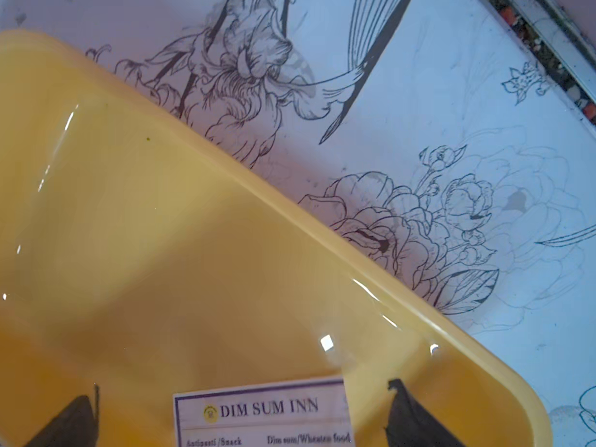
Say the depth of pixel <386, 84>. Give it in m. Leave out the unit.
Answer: 0.206
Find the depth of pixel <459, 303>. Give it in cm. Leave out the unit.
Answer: 23.7
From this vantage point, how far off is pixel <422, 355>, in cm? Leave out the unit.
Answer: 24.1
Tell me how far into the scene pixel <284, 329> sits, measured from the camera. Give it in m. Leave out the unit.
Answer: 0.243
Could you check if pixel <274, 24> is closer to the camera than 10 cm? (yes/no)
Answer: No.
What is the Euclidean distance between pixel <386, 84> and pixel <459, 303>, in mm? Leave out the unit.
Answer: 140
